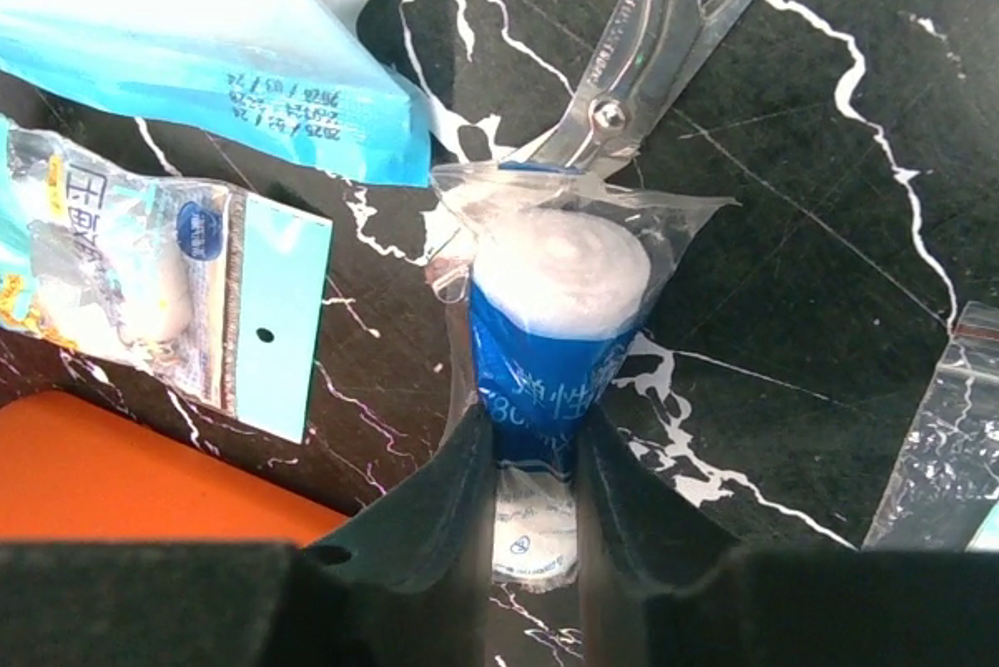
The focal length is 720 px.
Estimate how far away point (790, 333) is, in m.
0.14
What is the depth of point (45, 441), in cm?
21.6
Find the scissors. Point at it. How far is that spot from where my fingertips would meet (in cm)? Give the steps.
Where the fingertips would meet: pixel (537, 420), depth ≈ 14.9 cm
Scissors: pixel (679, 5), depth ≈ 10.9 cm
Ahead = object depth − fingertip depth = 10.9 − 14.9 = -4.0 cm
Right of the fingertips ≈ 2.2 cm
Down from the fingertips ≈ -6.8 cm
Straight-line distance = √(ahead² + right² + down²) = √((-4.0)² + 2.2² + (-6.8)²) = 8.2 cm
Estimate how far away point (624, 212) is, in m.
0.13
